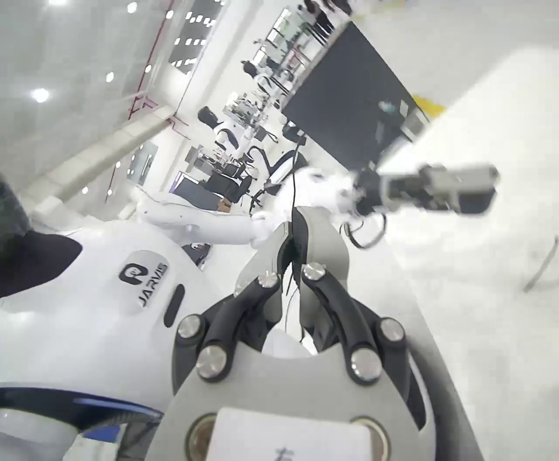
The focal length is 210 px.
the surface at column 321, row 249 depth estimate:
0.1 meters
the surface at column 77, row 297 depth from viewpoint:
0.2 meters
distance from the surface at column 83, row 132 to the surface at column 91, row 36:
1.7 meters
lens-to-surface at column 91, row 36 distance:
2.7 meters
the surface at column 367, row 254 distance from lens:
1.4 meters
the surface at column 83, row 132 distance from viewpoint:
3.6 meters
depth order the surface at column 386, row 199 vs the surface at column 460, row 76 - farther:
The surface at column 460, row 76
